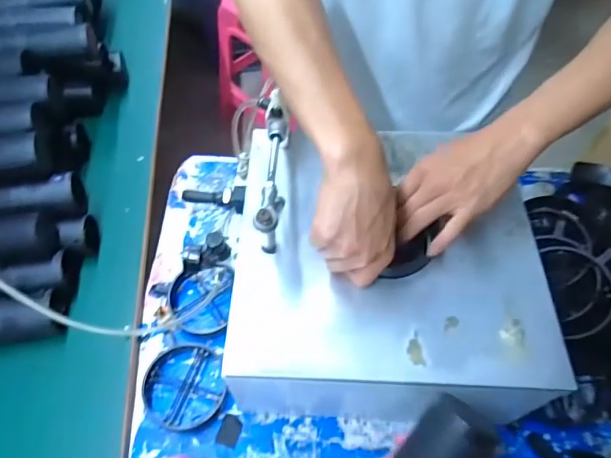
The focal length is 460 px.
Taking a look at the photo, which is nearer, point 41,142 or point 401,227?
point 401,227

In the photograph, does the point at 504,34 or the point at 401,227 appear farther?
the point at 504,34

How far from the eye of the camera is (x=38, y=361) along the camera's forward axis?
0.581 m

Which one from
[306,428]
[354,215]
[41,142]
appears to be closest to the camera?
[354,215]

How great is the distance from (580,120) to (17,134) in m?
0.633

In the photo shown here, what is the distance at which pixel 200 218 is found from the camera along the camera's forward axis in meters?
0.688

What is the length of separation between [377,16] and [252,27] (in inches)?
8.57

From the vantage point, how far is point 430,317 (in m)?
0.435

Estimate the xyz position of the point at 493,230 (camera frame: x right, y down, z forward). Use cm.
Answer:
(19.5, 0.2, 49.0)

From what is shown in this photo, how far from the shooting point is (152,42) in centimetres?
89.5

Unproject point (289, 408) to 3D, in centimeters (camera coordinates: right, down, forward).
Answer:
(-1.9, 21.0, 54.1)

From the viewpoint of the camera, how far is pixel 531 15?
59.7 centimetres

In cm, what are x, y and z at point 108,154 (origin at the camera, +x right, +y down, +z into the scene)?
(-32.2, -12.1, 74.0)

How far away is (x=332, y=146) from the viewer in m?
0.384

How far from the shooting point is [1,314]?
1.717ft

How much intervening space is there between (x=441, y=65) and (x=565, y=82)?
0.602 ft

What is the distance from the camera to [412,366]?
411mm

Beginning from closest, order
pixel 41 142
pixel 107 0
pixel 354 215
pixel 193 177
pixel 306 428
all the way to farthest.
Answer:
pixel 354 215 < pixel 306 428 < pixel 41 142 < pixel 193 177 < pixel 107 0

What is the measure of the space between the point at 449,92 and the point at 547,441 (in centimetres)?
43.8

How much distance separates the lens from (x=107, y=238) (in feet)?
2.122

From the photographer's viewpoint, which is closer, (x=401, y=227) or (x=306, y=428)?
(x=401, y=227)

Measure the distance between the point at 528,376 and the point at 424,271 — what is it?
12.5cm

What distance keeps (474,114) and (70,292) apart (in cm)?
60.6
